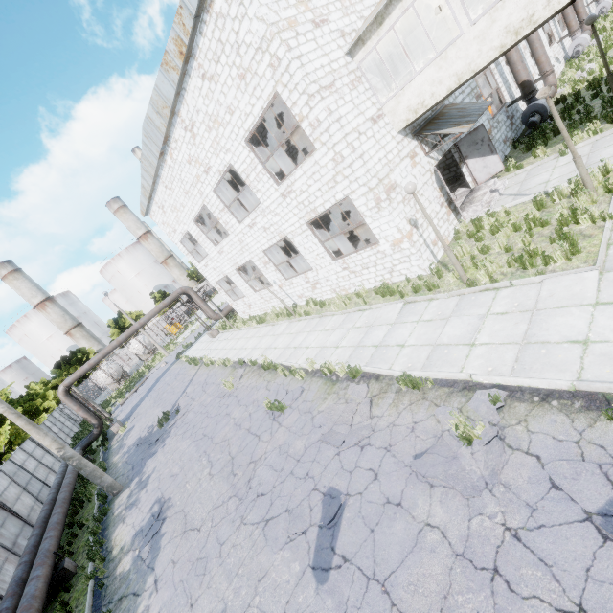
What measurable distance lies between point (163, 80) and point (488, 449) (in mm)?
15907

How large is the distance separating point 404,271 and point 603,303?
637 cm

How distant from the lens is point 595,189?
8234 mm

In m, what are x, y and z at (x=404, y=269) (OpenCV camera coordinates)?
(3.73, -1.40, 11.66)

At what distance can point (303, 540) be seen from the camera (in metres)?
5.90

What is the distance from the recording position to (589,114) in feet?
38.9

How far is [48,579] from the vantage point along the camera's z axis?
9.39 metres

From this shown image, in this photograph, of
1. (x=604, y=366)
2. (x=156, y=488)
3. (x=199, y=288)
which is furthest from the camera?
(x=199, y=288)

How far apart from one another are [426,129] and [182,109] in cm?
1008

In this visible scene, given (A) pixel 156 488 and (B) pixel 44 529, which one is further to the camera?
(B) pixel 44 529

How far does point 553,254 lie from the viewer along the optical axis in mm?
7371

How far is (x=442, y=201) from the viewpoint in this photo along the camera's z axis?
39.7 feet

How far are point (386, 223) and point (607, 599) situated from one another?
9615 millimetres

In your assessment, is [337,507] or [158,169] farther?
[158,169]

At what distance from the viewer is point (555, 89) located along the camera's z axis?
17.3 metres

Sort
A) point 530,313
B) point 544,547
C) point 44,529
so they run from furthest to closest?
point 44,529 > point 530,313 > point 544,547

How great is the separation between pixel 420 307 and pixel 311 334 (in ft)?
17.8

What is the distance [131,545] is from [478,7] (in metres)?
28.2

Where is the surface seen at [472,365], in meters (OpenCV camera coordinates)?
(3.57, 1.26, 6.58)

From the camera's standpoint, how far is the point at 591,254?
22.6 ft

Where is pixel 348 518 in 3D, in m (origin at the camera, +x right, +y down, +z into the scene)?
(0.77, 3.92, 5.66)

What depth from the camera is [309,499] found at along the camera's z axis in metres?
6.57
